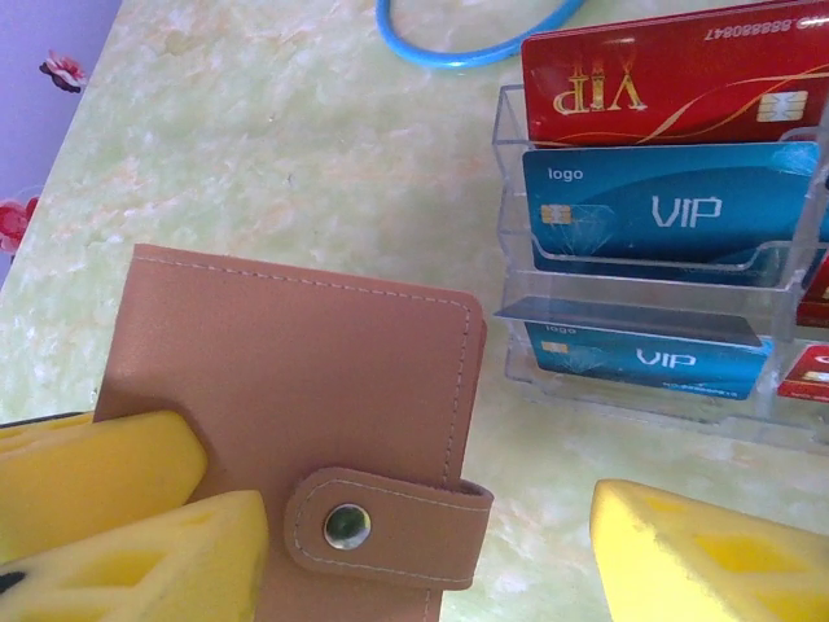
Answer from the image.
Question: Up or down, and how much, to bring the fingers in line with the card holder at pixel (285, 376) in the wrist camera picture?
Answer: 15 mm up

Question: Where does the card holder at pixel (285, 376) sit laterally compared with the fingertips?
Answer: 30 mm left

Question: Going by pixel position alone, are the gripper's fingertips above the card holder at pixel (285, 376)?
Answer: no

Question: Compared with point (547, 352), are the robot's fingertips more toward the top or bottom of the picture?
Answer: bottom

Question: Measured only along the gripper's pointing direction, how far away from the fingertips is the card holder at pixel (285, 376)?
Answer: approximately 21 mm

